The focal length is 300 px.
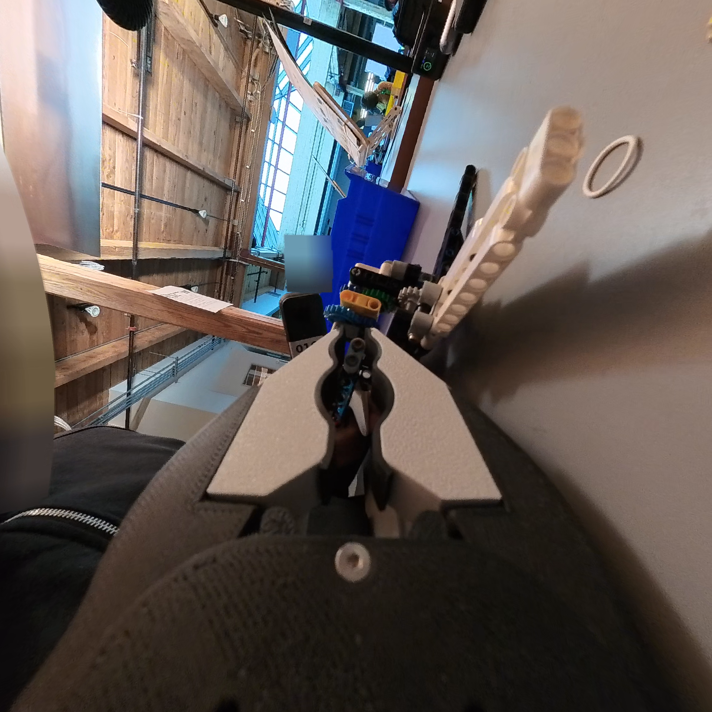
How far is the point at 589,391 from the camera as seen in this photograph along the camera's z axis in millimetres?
80

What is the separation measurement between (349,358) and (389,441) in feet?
0.198

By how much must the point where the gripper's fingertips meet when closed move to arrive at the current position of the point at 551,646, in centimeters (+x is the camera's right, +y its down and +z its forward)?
(2.7, 5.5, -11.1)

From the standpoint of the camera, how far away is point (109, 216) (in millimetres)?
3296

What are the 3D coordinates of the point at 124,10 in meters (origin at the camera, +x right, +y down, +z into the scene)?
(-0.925, -1.384, 1.195)

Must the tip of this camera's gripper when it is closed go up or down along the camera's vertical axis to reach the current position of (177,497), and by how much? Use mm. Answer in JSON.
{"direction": "down", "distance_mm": 44}

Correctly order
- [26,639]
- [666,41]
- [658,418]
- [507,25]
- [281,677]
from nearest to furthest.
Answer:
[281,677], [658,418], [666,41], [26,639], [507,25]

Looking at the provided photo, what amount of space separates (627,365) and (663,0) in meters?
0.113

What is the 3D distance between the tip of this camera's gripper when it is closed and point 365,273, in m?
0.029

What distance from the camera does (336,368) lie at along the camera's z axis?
0.344ft

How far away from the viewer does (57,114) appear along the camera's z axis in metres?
1.744

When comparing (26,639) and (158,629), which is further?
(26,639)

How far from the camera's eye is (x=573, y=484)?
0.255 ft

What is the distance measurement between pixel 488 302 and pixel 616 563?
11.0 centimetres

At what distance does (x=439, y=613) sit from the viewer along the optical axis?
0.145 ft

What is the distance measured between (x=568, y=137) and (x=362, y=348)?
91 mm

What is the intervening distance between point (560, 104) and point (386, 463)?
16.7 cm

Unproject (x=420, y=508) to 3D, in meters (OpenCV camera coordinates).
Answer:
(0.015, 0.035, 0.068)

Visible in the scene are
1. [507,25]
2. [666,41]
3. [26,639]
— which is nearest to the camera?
[666,41]

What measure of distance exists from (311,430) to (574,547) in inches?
2.36

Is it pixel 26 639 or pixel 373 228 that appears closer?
pixel 26 639

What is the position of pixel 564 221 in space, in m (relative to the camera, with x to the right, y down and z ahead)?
(0.075, -0.048, 0.107)

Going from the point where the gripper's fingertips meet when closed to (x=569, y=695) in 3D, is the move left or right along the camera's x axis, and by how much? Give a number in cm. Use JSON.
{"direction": "right", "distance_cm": 2.7}

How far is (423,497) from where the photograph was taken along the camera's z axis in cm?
6.6

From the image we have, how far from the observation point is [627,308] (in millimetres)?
76

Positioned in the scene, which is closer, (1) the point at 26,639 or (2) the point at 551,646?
(2) the point at 551,646

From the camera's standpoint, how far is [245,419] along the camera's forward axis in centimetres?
8.3
